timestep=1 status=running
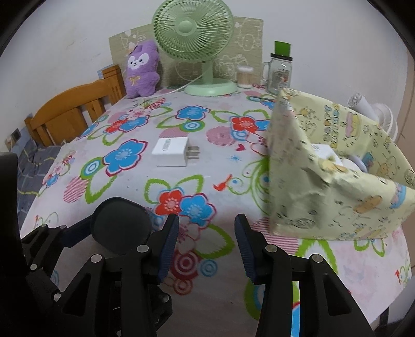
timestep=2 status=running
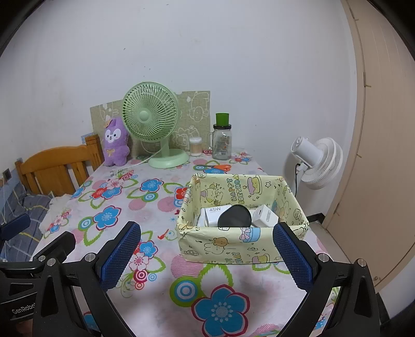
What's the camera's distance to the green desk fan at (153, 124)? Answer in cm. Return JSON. {"value_cm": 48.2}
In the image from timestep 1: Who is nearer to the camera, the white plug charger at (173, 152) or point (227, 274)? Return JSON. {"value": "point (227, 274)"}
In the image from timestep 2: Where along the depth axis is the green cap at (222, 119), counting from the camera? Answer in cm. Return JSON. {"value_cm": 58.1}
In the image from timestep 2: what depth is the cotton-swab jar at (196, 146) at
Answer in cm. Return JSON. {"value_cm": 68.0}
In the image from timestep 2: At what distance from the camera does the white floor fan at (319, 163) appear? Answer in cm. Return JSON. {"value_cm": 63.3}
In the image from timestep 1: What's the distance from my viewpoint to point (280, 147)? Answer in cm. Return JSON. {"value_cm": 12.8}
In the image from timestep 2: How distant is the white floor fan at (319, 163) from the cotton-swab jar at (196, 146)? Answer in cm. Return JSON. {"value_cm": 59.8}
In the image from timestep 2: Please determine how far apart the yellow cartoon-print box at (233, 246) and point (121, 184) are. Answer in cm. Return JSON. {"value_cm": 44.0}
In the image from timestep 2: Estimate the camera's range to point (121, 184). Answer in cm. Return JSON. {"value_cm": 49.5}
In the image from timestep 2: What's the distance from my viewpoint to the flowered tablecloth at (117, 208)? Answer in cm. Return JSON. {"value_cm": 38.9}
